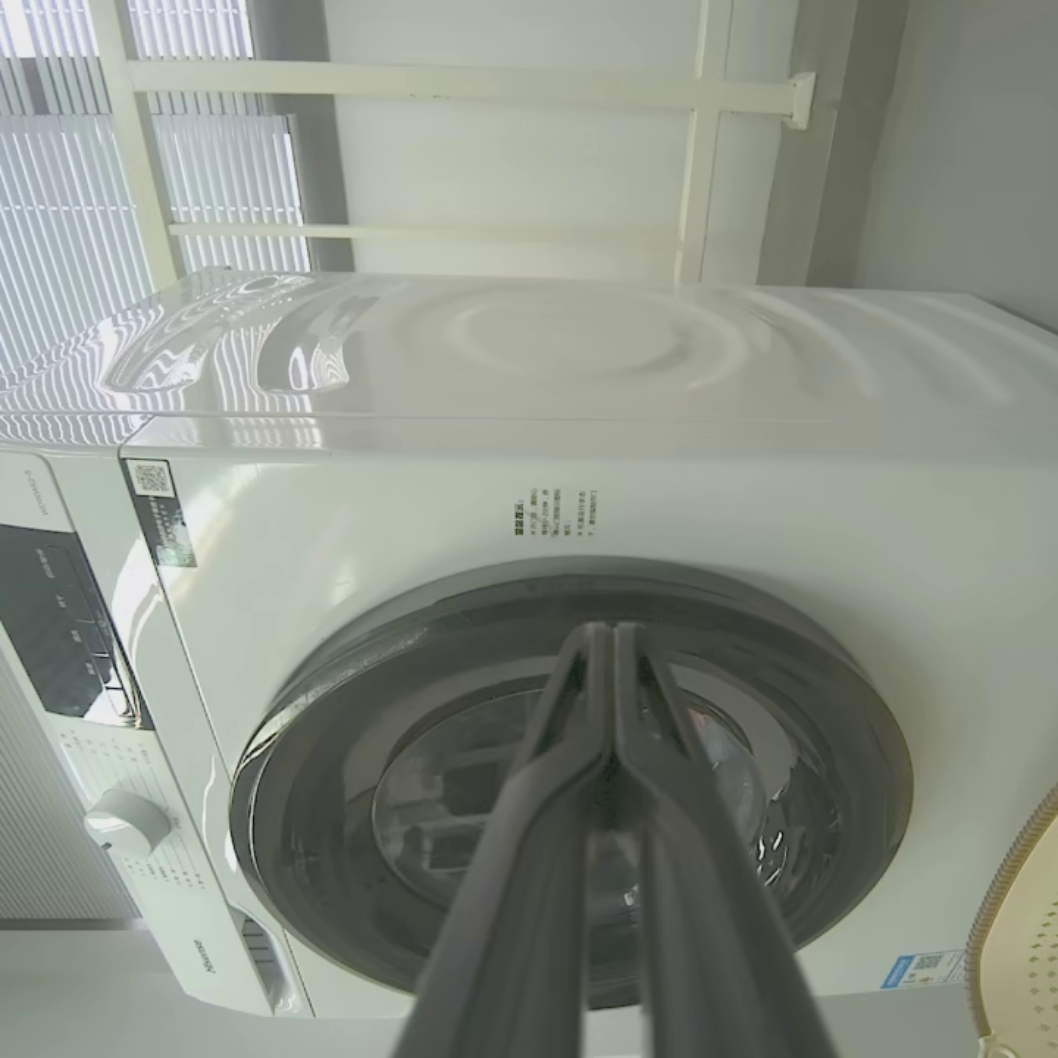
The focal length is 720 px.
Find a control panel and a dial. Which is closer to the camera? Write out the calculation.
Control panel: at (50, 619), depth: about 42.1 cm
Dial: at (127, 820), depth: about 49.0 cm
Depths: 42.1 < 49.0
Answer: control panel
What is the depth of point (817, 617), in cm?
42.6
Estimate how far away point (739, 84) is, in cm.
97.0
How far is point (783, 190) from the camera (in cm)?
104.5
